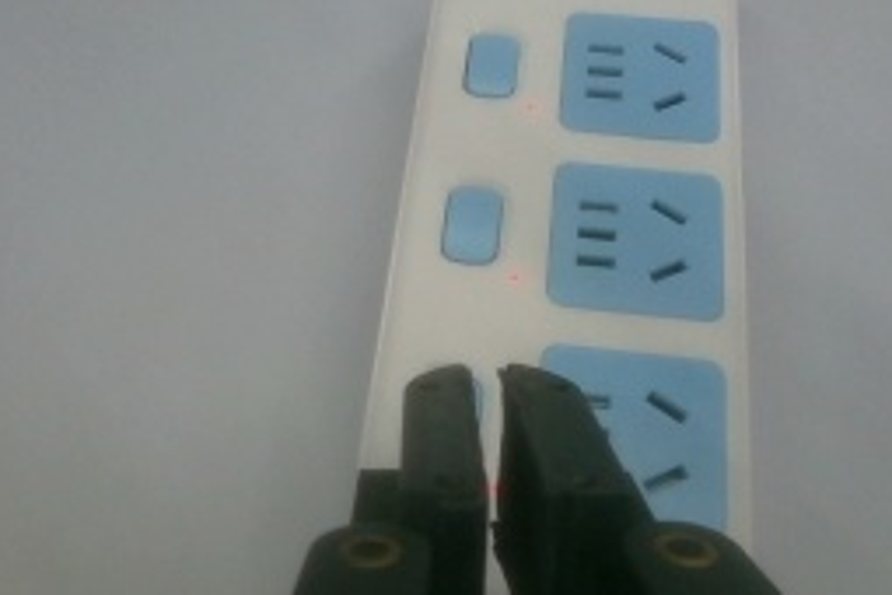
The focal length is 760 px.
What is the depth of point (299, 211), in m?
0.19
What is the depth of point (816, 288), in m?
0.18
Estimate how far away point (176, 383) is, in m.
0.17
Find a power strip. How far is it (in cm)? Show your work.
Pixel: (564, 267)
Opposite edges: (393, 252), (743, 252)
Size in the image = 743 - 393 = 350 px
Actual size ~ 7.1 cm
Depth = focal length * actual size / size in the image = 760 * 7.1 / 350 = 15.4 cm
